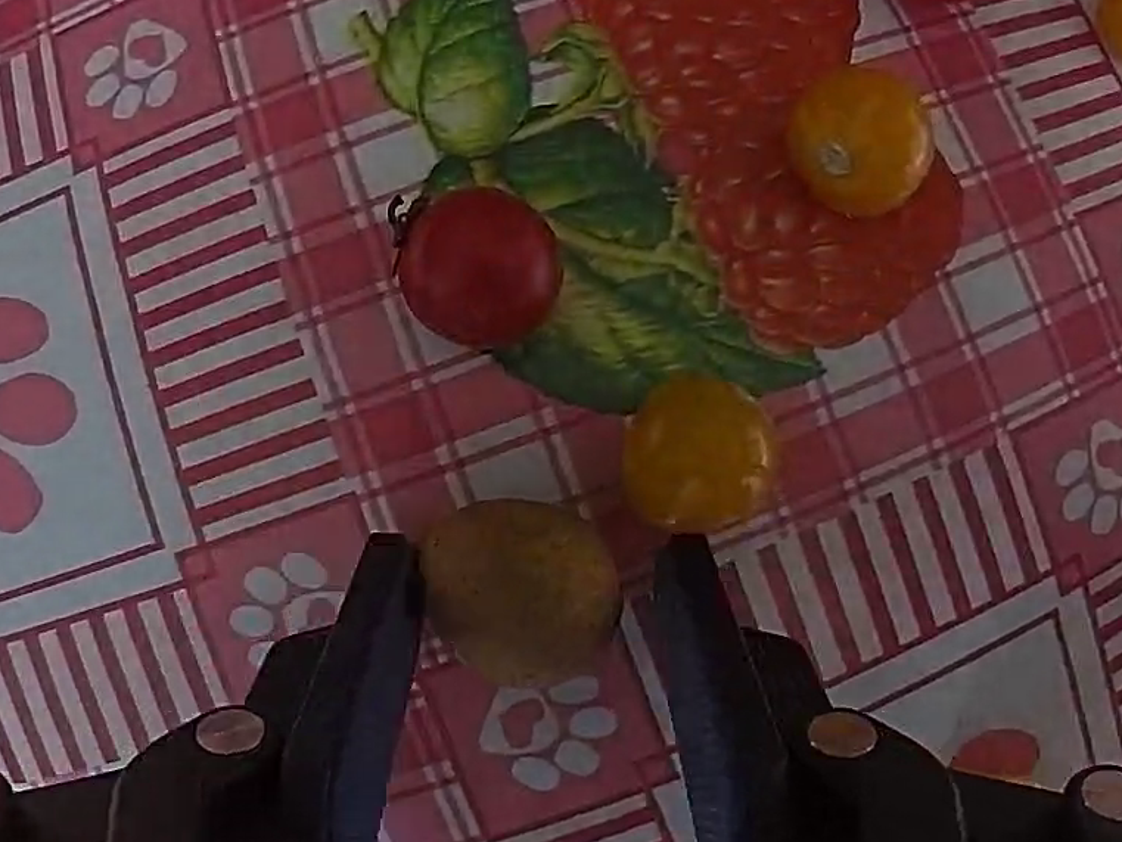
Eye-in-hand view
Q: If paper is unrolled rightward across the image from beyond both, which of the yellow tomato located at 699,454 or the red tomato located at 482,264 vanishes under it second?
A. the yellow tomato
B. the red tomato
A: A. the yellow tomato
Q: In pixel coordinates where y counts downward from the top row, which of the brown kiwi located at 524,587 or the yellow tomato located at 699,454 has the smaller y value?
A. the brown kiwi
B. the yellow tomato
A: B. the yellow tomato
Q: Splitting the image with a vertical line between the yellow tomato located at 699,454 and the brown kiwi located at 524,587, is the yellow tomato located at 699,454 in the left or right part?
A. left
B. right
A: B. right
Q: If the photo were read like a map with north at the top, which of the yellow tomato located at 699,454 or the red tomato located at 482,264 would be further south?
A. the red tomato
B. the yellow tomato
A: B. the yellow tomato
